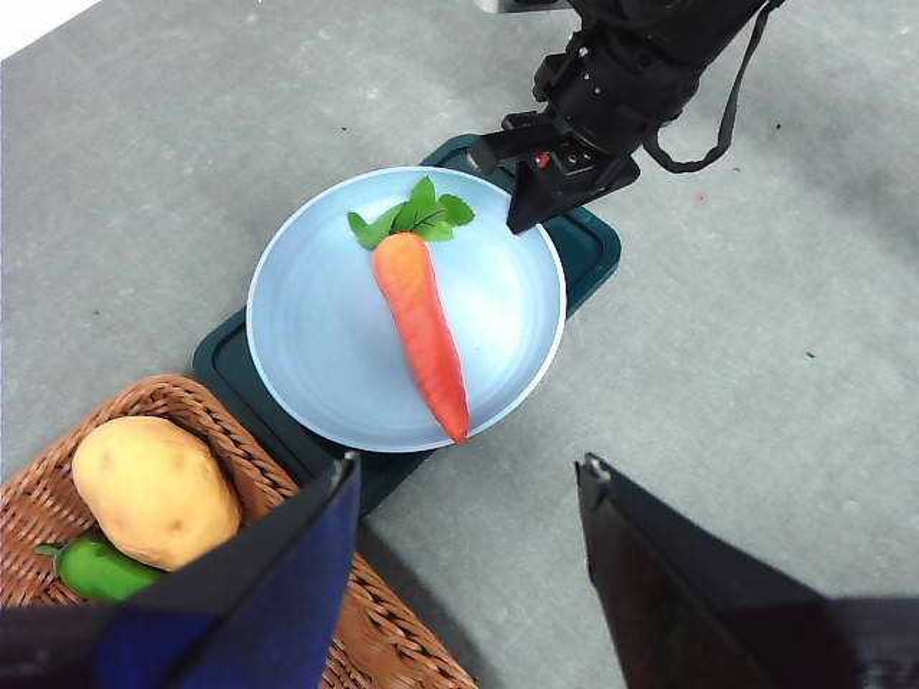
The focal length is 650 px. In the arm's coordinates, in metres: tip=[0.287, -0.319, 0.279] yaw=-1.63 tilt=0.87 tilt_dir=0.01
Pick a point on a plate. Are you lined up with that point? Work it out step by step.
Plate: at (325, 330)
Going straight down, the gripper lands at: (514, 636)
Gap right in the picture ≈ -0.116 m
Gap up in the picture ≈ 0.183 m
Picture right, in the arm's axes = (cos(yaw), sin(yaw)) = (cos(-1.63), sin(-1.63)) = (-0.059, -0.998)
Picture up, in the arm's axes = (-sin(yaw), cos(yaw)) = (0.998, -0.059)
Move = gap right × picture right + gap up × picture up = -0.116 × (-0.059, -0.998) + 0.183 × (0.998, -0.059) = (0.189, 0.105) m
Target = tip + move = (0.287, -0.319) + (0.189, 0.105) = (0.476, -0.214) m
Distance to move = √(0.189² + 0.105²) = 0.216 m
Lined up (within 0.02 m)? 0.216 ≥ 0.02, so no
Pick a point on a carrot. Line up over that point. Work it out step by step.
Carrot: at (422, 325)
Going straight down, the gripper lands at: (514, 636)
Gap right in the picture ≈ -0.047 m
Gap up in the picture ≈ 0.169 m
Picture right, in the arm's axes = (cos(yaw), sin(yaw)) = (cos(-1.63), sin(-1.63)) = (-0.059, -0.998)
Picture up, in the arm's axes = (-sin(yaw), cos(yaw)) = (0.998, -0.059)
Move = gap right × picture right + gap up × picture up = -0.047 × (-0.059, -0.998) + 0.169 × (0.998, -0.059) = (0.171, 0.037) m
Target = tip + move = (0.287, -0.319) + (0.171, 0.037) = (0.458, -0.282) m
Distance to move = √(0.171² + 0.037²) = 0.175 m
Lined up already (within 0.02 m)? 0.175 ≥ 0.02, so no
